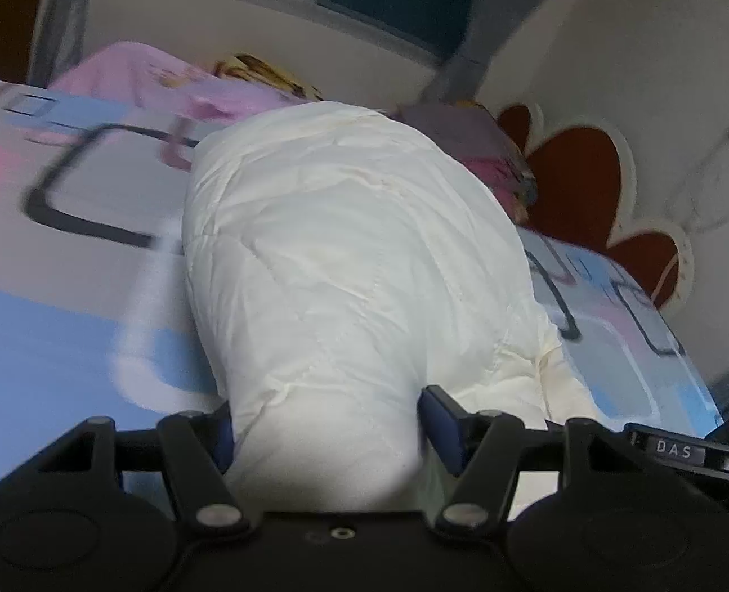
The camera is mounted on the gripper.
what's the real distance the spot at (302, 43) to the spot at (544, 34)
Use cm. 129.6 cm.
Which one is closer up, the spot at (302, 43) or the spot at (147, 272)? The spot at (147, 272).
Which of the spot at (670, 79) and the spot at (253, 571) is the camera farther from? The spot at (670, 79).
is the spot at (218, 107) nearer to camera compared to the spot at (268, 384) No.
please estimate depth for the spot at (544, 34)
Use cm. 179.4 cm.
What is the distance between the spot at (147, 272) and the spot at (218, 107), measured point to point (cm)? 48.4 cm.
